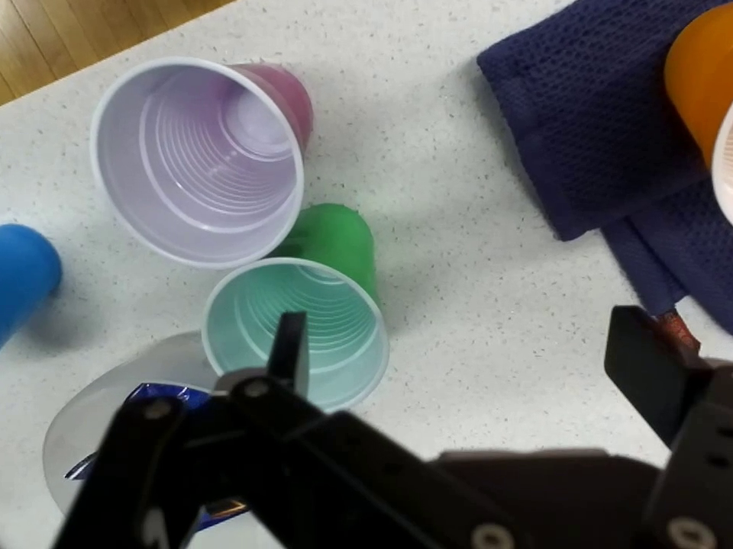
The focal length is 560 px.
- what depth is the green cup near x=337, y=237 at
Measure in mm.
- 309 millimeters.
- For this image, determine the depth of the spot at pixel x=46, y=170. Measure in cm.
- 37.4 centimeters.
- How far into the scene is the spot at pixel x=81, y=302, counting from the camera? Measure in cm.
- 42.0 centimeters.
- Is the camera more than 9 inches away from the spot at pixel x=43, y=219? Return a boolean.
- True
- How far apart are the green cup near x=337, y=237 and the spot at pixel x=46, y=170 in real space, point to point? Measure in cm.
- 21.6 centimeters.
